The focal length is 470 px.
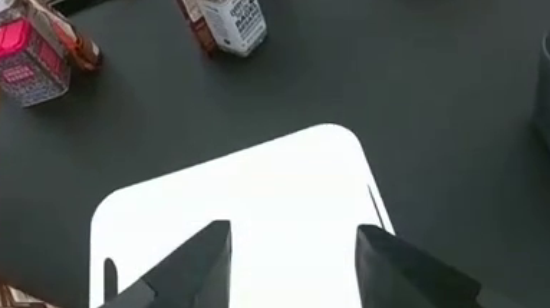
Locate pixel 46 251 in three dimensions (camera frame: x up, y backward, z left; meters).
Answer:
(-0.091, -0.422, 0.213)

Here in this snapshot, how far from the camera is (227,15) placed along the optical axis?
1.436 feet

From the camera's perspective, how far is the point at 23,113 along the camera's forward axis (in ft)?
1.748

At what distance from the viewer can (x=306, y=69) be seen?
45.8 centimetres

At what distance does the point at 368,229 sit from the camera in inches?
4.07

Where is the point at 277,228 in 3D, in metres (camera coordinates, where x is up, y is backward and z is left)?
(-0.047, -0.295, -0.002)

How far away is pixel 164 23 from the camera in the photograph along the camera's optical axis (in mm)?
552

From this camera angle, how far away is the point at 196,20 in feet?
1.500

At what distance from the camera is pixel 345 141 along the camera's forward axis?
30.6 cm

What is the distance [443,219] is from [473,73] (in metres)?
0.140

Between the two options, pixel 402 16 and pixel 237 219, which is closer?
pixel 237 219

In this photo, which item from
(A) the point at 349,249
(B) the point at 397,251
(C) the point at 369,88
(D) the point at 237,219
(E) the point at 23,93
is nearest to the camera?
(B) the point at 397,251

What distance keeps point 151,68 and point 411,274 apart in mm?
480

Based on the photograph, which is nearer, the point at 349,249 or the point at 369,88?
the point at 349,249

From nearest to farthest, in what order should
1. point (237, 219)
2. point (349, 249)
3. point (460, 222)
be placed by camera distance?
point (349, 249), point (237, 219), point (460, 222)

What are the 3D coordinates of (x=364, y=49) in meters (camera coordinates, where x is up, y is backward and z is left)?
(0.101, -0.452, -0.085)

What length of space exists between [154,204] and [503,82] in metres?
0.300

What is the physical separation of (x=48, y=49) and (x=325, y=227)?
397 millimetres

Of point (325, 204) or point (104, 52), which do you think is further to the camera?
point (104, 52)

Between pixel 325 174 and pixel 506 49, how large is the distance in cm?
22.7

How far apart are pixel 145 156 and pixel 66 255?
116 millimetres

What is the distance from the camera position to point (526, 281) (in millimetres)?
313

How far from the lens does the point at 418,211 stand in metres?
0.356
